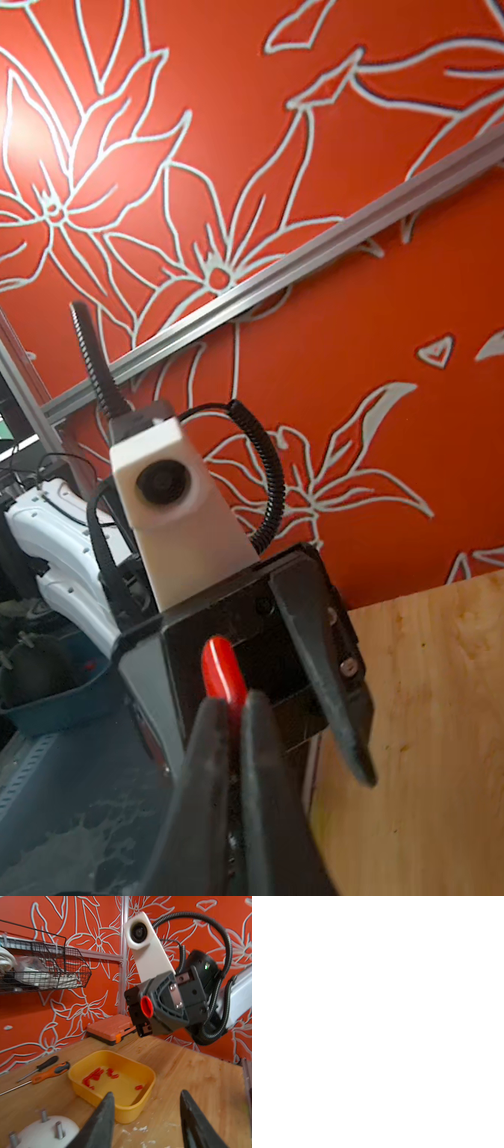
Question: How far is the dome @ column 45, row 1132 beyond where the jaws currently end, along the gripper axis?
A) 5.5 cm
B) 2.6 cm
Answer: A) 5.5 cm

Question: Which vertical way does the arm shift, in its camera's picture, to aim straight at the dome @ column 45, row 1132?
A) up
B) down
Answer: B) down

Question: Need the left-right offset of the dome @ column 45, row 1132 wrt the fingertips.
A) 15.1 cm to the left
B) 15.1 cm to the right
Answer: A) 15.1 cm to the left

